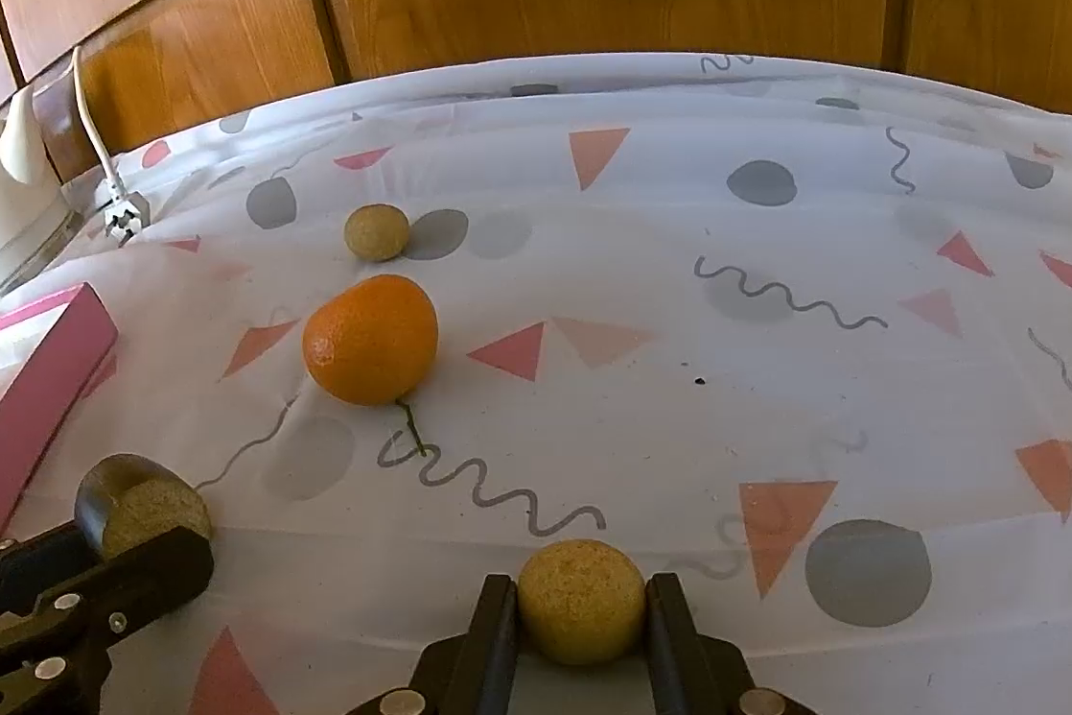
> width of the small tan round fruit located at (579, 589) (cm)? Tell me briefly.
I'd put it at 2.4 centimetres.
> Report the depth value at the patterned cloth located at (963, 417). I need it in cm. Tell me briefly.
It's about 14.4 centimetres away.
> When you look at this photo, can you tell me which of the two, the small tan round fruit located at (579, 589) or the round orange located at (371, 343), is positioned farther away from the camera that took it? Tell me briefly.
The round orange, by depth.
